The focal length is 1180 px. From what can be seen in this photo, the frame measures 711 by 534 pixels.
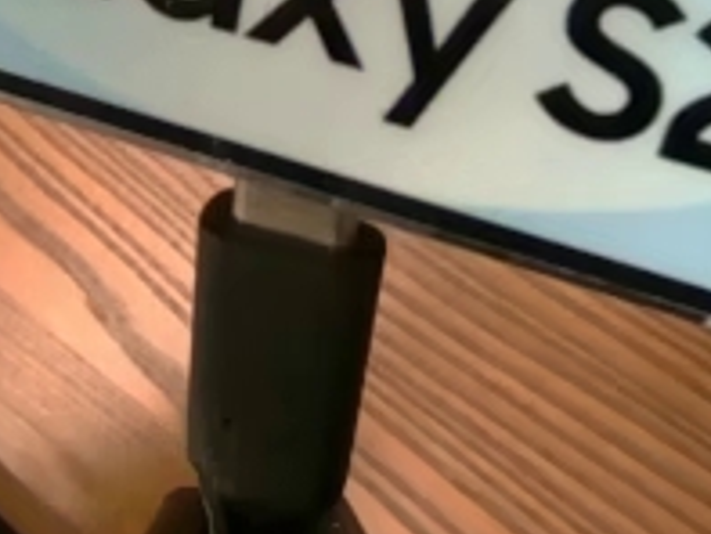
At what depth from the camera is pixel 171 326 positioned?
0.449 m

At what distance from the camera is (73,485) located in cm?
47.8

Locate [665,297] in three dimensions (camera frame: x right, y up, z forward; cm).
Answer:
(1.7, -0.1, 6.5)

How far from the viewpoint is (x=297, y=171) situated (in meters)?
0.067

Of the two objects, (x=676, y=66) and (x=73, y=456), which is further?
(x=73, y=456)

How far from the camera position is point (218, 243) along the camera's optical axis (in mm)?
84

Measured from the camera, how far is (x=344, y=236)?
3.27 inches

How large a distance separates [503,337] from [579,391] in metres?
0.029

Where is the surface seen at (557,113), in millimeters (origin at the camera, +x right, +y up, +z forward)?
(10, 8, 62)

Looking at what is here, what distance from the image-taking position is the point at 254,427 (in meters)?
0.088

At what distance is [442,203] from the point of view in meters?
0.066

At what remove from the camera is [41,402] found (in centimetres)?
48.4

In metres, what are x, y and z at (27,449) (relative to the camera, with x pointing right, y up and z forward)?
(-0.137, -0.075, 0.490)

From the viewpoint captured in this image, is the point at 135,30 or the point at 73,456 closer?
the point at 135,30

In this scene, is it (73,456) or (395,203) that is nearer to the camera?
(395,203)

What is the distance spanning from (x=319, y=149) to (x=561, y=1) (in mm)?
16

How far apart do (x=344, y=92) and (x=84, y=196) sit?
0.418 meters

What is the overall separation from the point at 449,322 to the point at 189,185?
11.5cm

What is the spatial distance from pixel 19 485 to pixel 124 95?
0.454 meters

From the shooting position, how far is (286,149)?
67mm

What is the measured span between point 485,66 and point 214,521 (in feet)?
0.136
